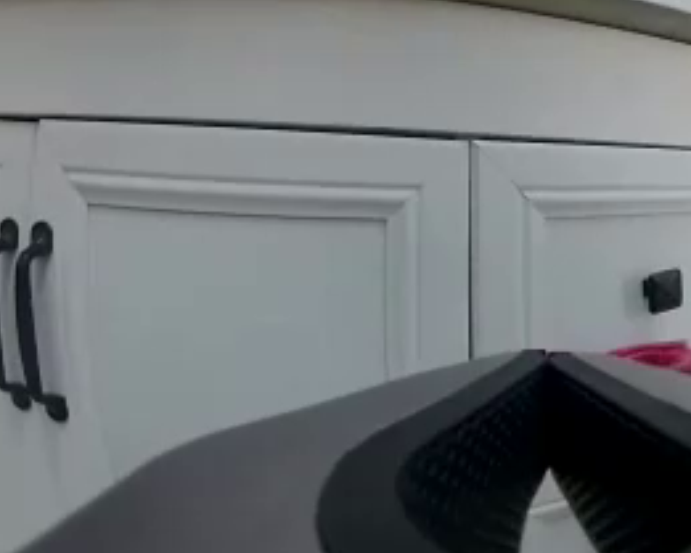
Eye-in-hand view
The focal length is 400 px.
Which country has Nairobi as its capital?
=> Nairobi is the capital of Kenya.
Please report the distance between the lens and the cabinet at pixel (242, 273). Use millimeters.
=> 257 millimeters
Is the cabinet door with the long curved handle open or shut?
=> The cabinet door is shut.
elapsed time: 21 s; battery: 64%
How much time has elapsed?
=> 21 seconds have elapsed.
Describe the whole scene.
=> White cabinet fronts with raised panel frames fill most of the view, with black handles on the left and a black knob on the right. A dark gripper with textured inner surfaces takes up the lower part of the picture. A bit of something pinkish-red shows behind it at the right edge.
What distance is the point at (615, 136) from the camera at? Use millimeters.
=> 217 millimeters
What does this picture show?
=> It shows the front of white cabinets with black hardware, seen from behind a dark gripper.
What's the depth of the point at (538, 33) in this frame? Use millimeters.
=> 211 millimeters
